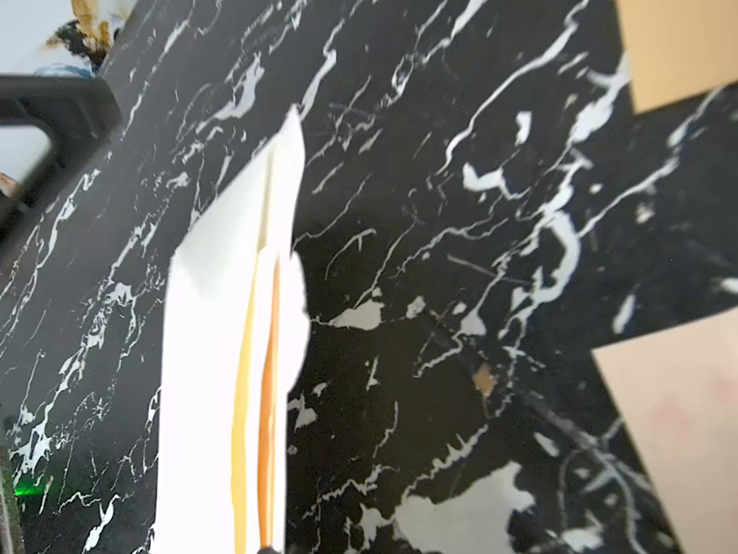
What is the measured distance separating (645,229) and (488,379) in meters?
0.057

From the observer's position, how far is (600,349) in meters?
0.133

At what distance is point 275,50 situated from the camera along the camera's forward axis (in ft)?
0.831

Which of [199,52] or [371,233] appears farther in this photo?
[199,52]

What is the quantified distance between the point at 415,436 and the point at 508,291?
53 mm

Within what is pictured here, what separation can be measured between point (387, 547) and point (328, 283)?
94 mm

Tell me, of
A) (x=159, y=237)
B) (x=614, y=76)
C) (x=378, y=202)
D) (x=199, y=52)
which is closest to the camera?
(x=614, y=76)

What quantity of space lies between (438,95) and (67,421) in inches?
10.57

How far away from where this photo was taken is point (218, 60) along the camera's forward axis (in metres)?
0.282

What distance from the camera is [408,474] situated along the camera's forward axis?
14.2 centimetres

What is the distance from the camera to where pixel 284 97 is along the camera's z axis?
0.236 m

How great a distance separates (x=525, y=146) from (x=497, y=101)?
22mm

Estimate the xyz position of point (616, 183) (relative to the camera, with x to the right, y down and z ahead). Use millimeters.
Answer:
(70, -25, 148)

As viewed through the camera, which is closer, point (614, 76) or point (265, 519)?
point (265, 519)

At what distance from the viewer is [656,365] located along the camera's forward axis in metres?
0.127

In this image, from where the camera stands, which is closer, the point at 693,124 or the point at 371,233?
the point at 693,124

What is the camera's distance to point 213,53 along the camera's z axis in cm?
28.8

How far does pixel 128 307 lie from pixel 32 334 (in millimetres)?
129

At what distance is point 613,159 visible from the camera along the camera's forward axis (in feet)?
0.493

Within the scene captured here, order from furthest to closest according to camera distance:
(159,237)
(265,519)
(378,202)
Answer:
(159,237) → (378,202) → (265,519)

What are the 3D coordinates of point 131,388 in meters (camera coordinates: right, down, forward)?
(-0.134, 0.058, 0.221)

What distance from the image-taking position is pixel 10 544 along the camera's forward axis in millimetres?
228

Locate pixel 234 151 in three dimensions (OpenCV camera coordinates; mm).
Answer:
(-77, -65, 242)
